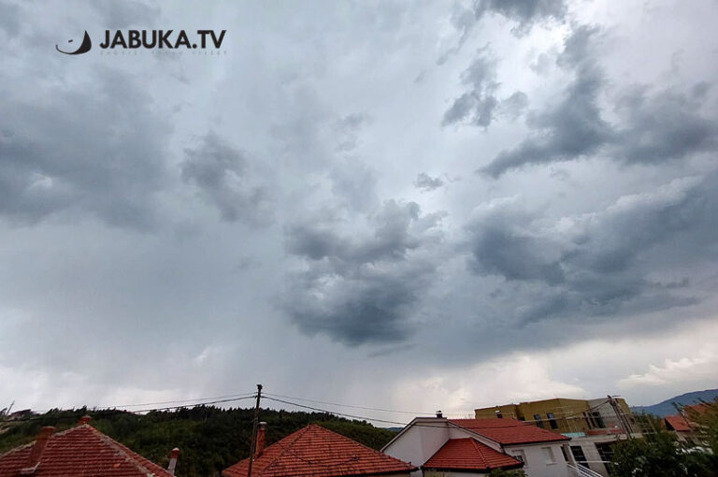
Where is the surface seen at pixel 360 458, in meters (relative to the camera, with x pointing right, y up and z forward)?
(0.10, -15.03, 22.20)

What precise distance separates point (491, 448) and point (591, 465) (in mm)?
18273

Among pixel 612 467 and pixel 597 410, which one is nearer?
pixel 612 467

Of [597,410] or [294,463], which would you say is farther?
[597,410]

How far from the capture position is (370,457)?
22547mm

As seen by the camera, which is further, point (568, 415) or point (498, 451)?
point (568, 415)

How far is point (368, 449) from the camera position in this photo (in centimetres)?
2381

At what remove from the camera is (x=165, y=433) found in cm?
5478

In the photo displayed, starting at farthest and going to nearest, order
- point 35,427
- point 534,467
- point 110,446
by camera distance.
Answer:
point 35,427 → point 534,467 → point 110,446

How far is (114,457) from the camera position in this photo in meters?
17.8

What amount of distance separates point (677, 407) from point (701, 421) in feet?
18.0

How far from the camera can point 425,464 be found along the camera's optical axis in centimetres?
2769

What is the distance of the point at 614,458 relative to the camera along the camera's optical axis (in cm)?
1981

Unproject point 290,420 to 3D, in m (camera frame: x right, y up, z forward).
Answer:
(-14.08, -37.25, 66.62)

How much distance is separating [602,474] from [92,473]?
149ft

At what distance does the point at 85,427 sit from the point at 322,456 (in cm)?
1455

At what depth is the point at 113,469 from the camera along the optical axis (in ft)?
55.9

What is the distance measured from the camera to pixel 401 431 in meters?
30.8

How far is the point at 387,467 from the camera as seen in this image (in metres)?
21.7

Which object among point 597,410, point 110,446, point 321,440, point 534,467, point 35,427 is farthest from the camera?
point 597,410

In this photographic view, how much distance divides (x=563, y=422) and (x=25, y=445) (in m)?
67.2

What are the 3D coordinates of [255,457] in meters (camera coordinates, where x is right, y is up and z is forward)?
(-8.23, -17.47, 25.92)

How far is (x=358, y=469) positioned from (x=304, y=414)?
6079cm
